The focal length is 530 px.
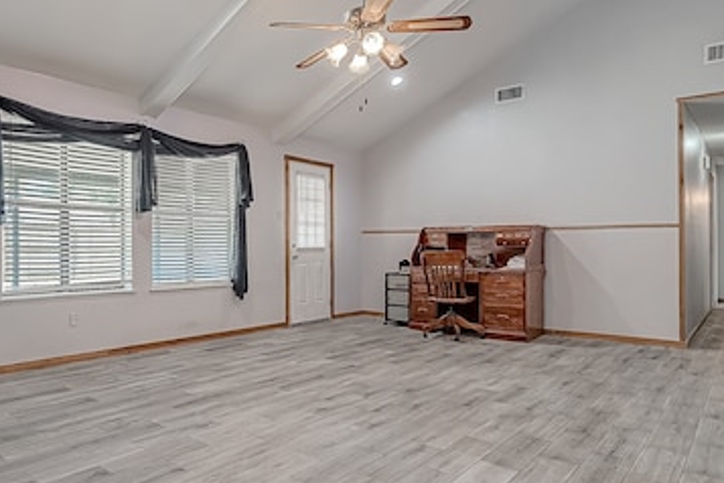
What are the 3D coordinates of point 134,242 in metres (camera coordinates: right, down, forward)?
(-2.38, 0.01, 5.21)

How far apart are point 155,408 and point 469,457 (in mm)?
1985

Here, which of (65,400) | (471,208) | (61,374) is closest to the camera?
(65,400)

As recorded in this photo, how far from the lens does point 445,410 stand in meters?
3.51

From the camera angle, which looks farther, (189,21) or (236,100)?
(236,100)

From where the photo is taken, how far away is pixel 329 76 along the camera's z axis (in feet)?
20.3

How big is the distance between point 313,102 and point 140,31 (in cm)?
244

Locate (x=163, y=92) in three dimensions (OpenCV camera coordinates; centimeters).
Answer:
(-200, -148, 502)

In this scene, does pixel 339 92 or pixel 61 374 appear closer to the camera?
pixel 61 374

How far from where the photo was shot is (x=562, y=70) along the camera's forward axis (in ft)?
21.7

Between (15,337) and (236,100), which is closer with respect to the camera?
(15,337)

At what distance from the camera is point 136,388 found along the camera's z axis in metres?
3.81

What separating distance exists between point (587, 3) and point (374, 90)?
2554 millimetres

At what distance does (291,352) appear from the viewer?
17.5 ft

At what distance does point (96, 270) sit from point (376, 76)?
384cm

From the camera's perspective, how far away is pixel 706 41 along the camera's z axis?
19.4 feet

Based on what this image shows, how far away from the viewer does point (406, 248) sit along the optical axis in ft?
25.9

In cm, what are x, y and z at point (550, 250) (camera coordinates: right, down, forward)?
(218, 11, 670)

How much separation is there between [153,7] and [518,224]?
484 cm

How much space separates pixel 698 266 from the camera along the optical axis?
761 cm

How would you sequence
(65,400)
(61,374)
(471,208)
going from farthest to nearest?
(471,208) > (61,374) > (65,400)

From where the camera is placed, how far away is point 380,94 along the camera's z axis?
6878 millimetres

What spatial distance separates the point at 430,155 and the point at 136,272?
435cm
